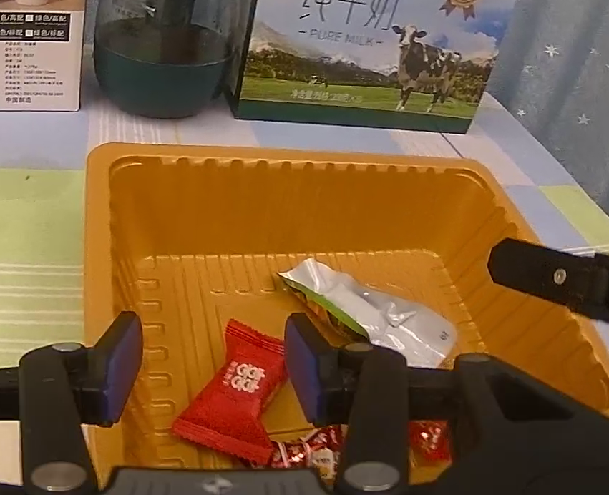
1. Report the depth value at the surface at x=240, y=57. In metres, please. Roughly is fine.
0.45 metres
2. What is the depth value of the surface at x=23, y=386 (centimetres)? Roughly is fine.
8 centimetres
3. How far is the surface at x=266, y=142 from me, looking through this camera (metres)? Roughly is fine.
0.46 metres
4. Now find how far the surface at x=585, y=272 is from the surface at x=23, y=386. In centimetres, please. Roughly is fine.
16 centimetres
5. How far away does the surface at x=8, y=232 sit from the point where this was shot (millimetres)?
301 millimetres
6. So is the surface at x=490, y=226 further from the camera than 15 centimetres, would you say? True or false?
true
